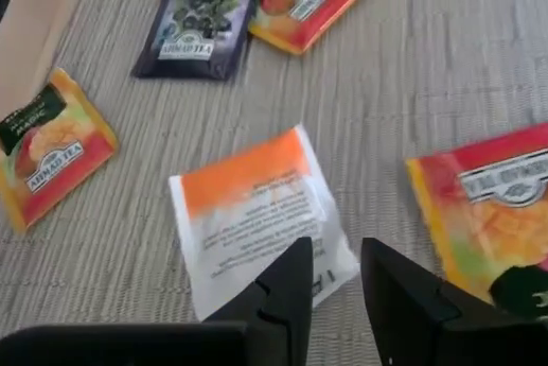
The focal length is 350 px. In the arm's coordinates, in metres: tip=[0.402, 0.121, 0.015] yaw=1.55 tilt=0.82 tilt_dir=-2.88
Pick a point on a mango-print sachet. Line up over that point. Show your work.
Mango-print sachet: at (515, 207)
Where the gripper would land: (353, 263)
Gap right in the image ≈ 0.058 m
Gap up in the image ≈ 0.016 m
Image right, in the arm's axes = (cos(yaw), sin(yaw)) = (cos(1.55), sin(1.55)) = (0.021, 1.000)
Image up, in the arm's axes = (-sin(yaw), cos(yaw)) = (-1.000, 0.021)
Move = gap right · image right + gap up · image up = 0.058 · (0.021, 1.000) + 0.016 · (-1.000, 0.021) = (-0.015, 0.058) m
Target = tip + move = (0.402, 0.121) + (-0.015, 0.058) = (0.387, 0.179) m
Length of the move = √((-0.015)² + 0.058²) = 0.060 m
Lined up to begin with (within 0.02 m)? 0.060 ≥ 0.02, so no
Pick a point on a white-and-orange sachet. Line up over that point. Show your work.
White-and-orange sachet: at (257, 216)
Where the gripper would land: (353, 263)
Gap right in the image ≈ -0.038 m
Gap up in the image ≈ 0.020 m
Image right, in the arm's axes = (cos(yaw), sin(yaw)) = (cos(1.55), sin(1.55)) = (0.021, 1.000)
Image up, in the arm's axes = (-sin(yaw), cos(yaw)) = (-1.000, 0.021)
Move = gap right · image right + gap up · image up = -0.038 · (0.021, 1.000) + 0.020 · (-1.000, 0.021) = (-0.021, -0.038) m
Target = tip + move = (0.402, 0.121) + (-0.021, -0.038) = (0.381, 0.083) m
Length of the move = √((-0.021)² + (-0.038)²) = 0.043 m
Lined up to begin with (within 0.02 m)? 0.043 ≥ 0.02, so no
